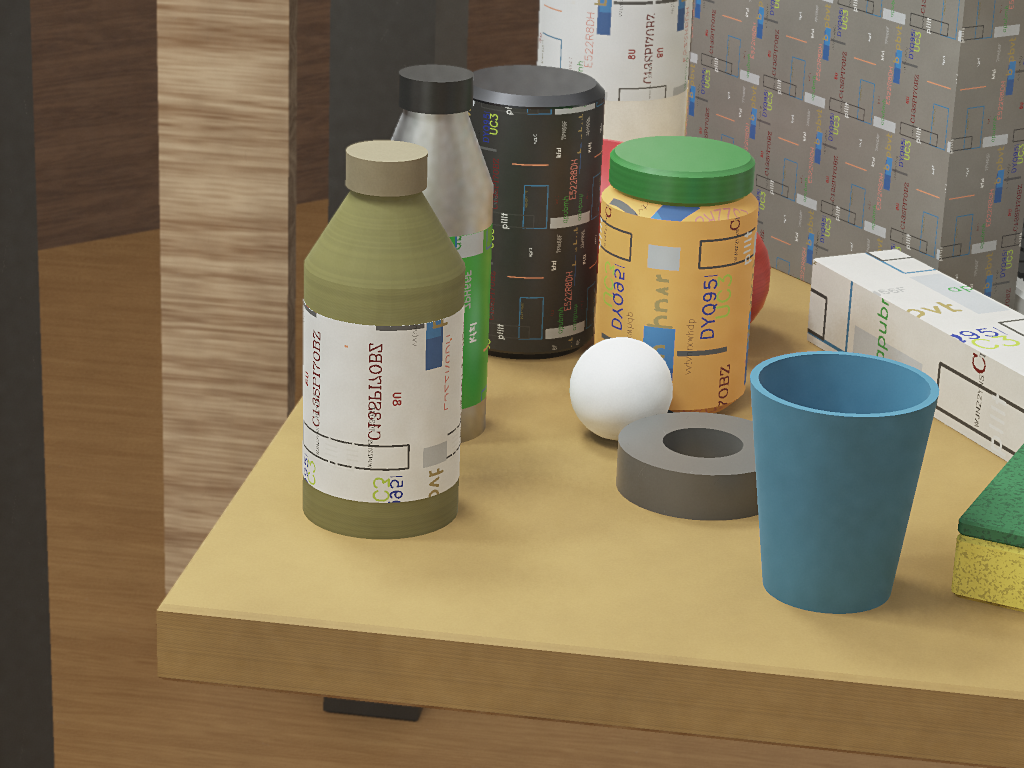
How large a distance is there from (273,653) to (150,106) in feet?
11.572

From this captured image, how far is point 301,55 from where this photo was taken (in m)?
4.483

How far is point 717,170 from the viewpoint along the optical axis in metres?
1.032

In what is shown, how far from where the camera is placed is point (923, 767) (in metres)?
2.676

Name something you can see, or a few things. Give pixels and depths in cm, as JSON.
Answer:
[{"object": "cup", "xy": [836, 474], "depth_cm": 86.6}, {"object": "bottle", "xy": [383, 355], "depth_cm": 91.3}]

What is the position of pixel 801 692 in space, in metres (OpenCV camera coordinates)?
(0.098, 0.105, 0.851)

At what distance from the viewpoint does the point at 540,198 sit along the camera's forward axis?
110.0 centimetres

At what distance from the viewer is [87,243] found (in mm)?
4308

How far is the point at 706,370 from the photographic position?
41.60 inches

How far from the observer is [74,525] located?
3191 mm

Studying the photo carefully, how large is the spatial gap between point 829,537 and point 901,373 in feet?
0.230

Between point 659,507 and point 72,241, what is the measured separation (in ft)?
11.281

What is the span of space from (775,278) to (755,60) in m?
0.110

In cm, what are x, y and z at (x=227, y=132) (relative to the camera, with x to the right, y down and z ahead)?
(-30.4, -26.8, 266.9)

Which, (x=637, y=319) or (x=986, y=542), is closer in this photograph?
(x=986, y=542)

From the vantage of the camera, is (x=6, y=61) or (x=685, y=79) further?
(x=6, y=61)

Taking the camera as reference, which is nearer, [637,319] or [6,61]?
[637,319]

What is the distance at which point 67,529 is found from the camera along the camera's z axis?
10.429 feet
